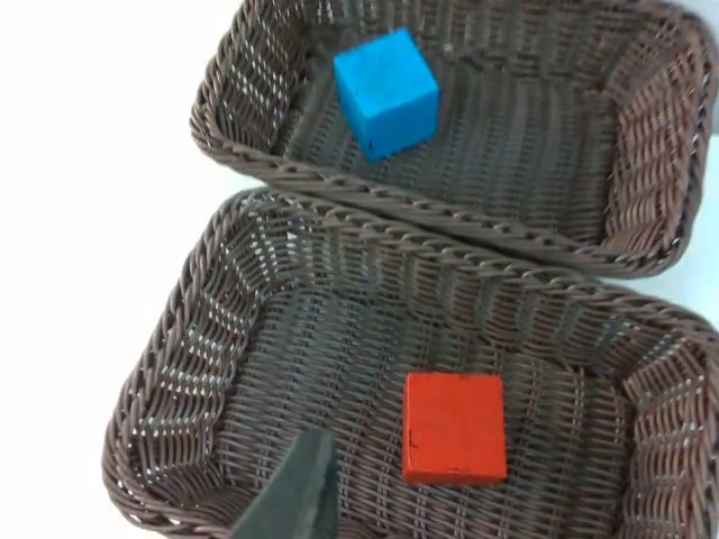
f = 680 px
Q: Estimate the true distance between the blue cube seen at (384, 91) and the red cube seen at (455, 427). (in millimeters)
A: Roughly 202 mm.
